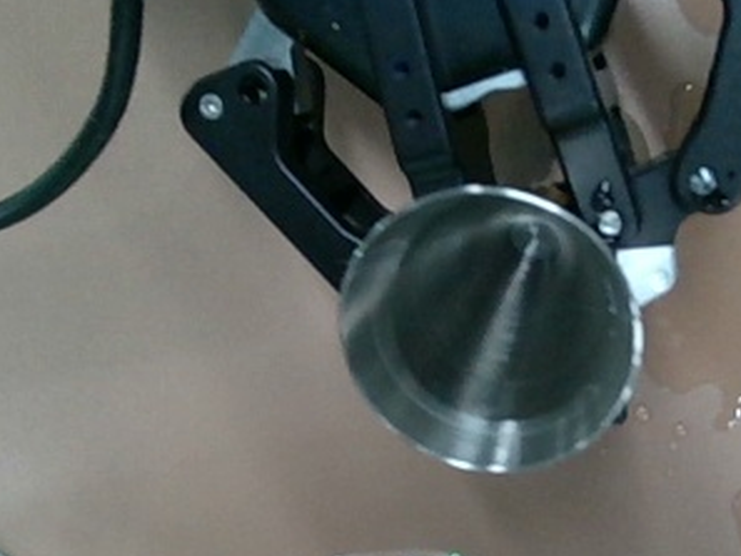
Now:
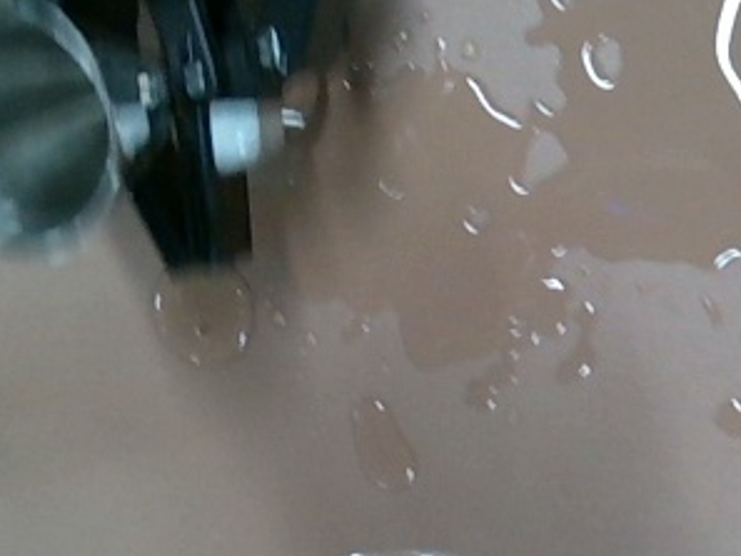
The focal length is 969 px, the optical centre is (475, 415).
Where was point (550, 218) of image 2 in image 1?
out of view
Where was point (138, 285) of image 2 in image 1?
hidden
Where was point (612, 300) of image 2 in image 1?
out of view
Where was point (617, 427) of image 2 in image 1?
out of view
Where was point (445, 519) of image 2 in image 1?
out of view
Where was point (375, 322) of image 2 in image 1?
out of view
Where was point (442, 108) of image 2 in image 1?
out of view
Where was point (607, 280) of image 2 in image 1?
out of view
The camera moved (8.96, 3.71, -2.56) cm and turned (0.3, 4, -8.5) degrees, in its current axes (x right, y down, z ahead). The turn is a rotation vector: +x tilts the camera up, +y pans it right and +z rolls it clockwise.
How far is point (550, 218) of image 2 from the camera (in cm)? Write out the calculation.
Match in image 1: out of view, so can't triangulate
Depth ≈ 28.6 cm
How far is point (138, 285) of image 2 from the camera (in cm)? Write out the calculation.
Match in image 1: hidden, so can't triangulate
Depth ≈ 31.1 cm
